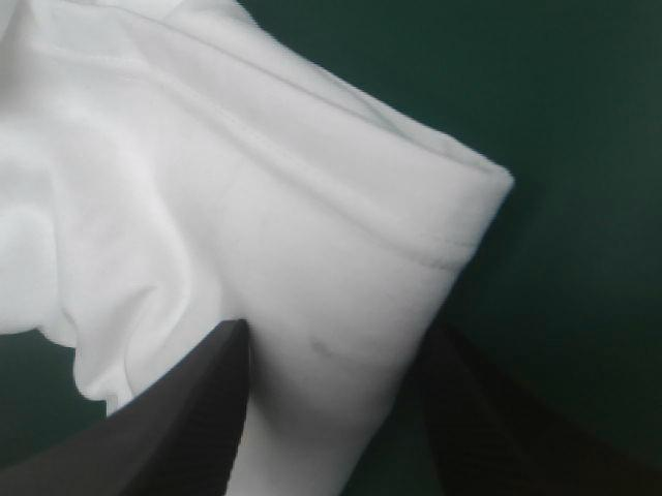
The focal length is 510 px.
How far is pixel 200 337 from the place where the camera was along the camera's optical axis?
0.450ft

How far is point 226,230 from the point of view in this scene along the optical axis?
0.431 feet

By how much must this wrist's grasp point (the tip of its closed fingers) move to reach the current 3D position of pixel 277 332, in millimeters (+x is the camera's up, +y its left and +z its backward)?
(6, 14, -1)

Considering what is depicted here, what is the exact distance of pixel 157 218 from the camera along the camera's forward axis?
14.6 cm

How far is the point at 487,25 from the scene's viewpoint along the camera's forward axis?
11.6 centimetres

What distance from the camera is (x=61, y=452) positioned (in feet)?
0.223

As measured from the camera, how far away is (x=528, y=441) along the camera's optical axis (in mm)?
73

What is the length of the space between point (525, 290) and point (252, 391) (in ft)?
0.233

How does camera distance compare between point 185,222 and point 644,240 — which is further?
point 185,222

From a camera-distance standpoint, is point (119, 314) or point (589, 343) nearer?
point (589, 343)

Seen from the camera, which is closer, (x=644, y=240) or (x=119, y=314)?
(x=644, y=240)

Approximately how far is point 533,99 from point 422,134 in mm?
25

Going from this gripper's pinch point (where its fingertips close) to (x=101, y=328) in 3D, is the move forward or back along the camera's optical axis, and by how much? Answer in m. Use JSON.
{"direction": "forward", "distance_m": 0.030}

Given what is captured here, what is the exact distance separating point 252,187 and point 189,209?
0.86 inches

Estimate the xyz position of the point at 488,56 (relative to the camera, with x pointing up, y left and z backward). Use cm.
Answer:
(3.8, -3.6, -11.6)

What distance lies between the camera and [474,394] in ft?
0.287

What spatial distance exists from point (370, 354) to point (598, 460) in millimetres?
55

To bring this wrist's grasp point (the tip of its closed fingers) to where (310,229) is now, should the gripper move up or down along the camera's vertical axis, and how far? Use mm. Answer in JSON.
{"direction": "up", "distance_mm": 31}

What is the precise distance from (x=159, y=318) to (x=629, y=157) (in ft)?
0.402

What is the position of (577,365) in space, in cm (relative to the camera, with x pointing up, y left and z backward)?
(-3.0, -5.2, -10.9)

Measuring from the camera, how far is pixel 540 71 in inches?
4.31

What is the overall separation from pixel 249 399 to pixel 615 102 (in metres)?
0.107

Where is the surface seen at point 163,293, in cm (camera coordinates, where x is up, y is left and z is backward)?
(-2.0, 4.7, -14.6)

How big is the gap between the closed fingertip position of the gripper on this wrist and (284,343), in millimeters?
13

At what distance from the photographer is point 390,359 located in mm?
118
